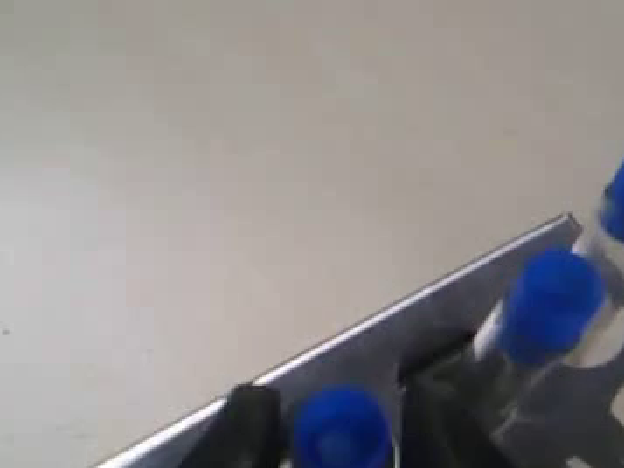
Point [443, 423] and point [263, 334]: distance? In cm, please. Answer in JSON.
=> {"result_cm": 15.3}
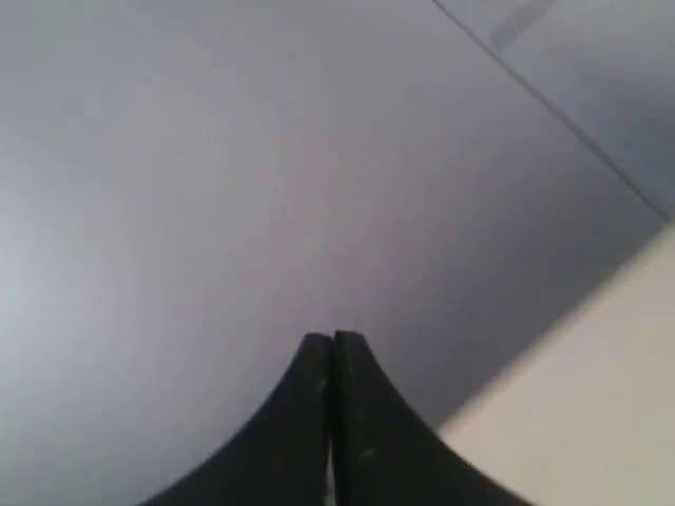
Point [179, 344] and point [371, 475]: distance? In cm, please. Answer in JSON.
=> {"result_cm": 79.2}
